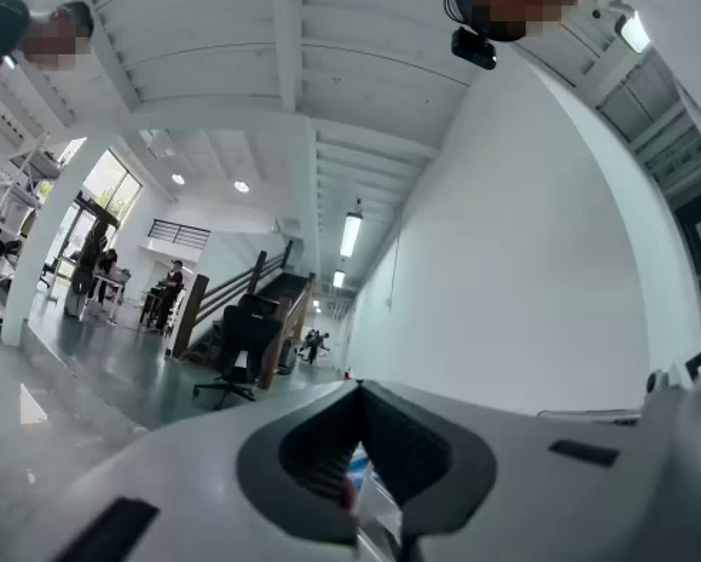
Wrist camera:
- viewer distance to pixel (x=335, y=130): 1.50 m
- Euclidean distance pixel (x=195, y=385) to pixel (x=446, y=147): 2.90 m
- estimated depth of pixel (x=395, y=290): 2.04 m
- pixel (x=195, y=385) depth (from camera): 1.64 m
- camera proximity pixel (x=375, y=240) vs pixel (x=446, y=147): pixel (x=446, y=147)
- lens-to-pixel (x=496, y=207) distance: 0.72 m
